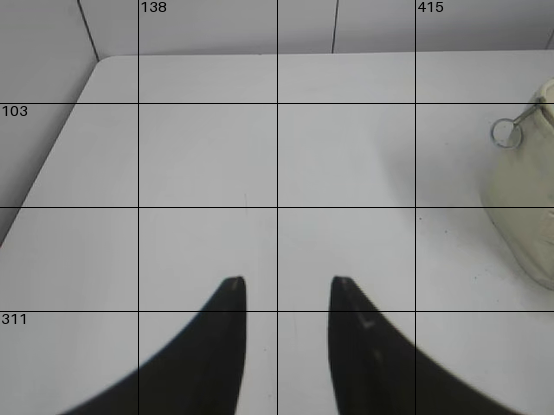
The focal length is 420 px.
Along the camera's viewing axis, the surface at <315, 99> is sixty-one centimetres out.
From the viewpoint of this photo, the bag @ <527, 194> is thirty-eight centimetres away.
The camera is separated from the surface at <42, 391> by thirty-four centimetres.
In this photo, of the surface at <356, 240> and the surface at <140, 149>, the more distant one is the surface at <140, 149>.
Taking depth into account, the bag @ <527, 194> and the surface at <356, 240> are sixteen centimetres apart.
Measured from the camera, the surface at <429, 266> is forty-two centimetres away.
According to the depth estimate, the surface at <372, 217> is forty-six centimetres from the camera.
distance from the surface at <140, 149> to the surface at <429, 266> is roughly thirty-six centimetres
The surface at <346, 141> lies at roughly fifty-five centimetres from the camera.
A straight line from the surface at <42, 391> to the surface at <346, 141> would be forty-one centimetres long.
